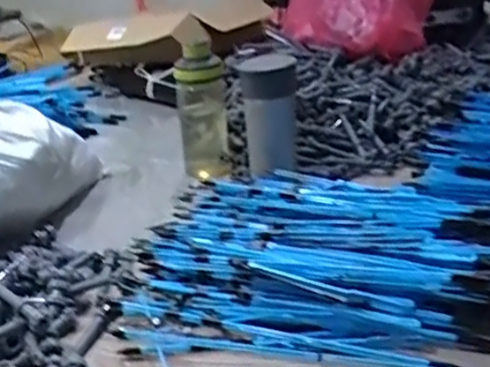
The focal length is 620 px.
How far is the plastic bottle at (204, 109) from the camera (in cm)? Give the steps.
Opposite edges: (197, 41), (204, 179)
Physical size ≈ 19.7 cm
Size in pixels = √((204 − 197)² + (179 − 41)²) = 138 px
Distance = focal length × physical size / size in pixels = 620 × 19.7 / 138 = 88.5 cm
